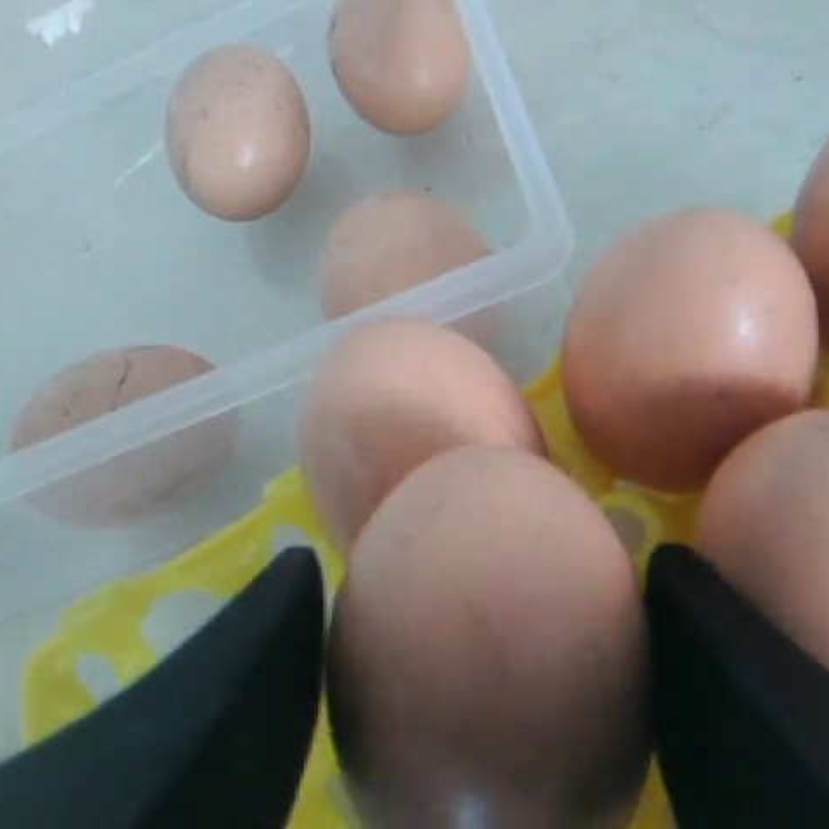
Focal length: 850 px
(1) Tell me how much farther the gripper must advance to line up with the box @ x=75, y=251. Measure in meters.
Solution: 0.211 meters in the pointing direction.
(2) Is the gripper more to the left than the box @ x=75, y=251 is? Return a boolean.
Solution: False
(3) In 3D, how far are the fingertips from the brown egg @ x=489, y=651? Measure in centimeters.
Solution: That's about 3.2 centimeters.
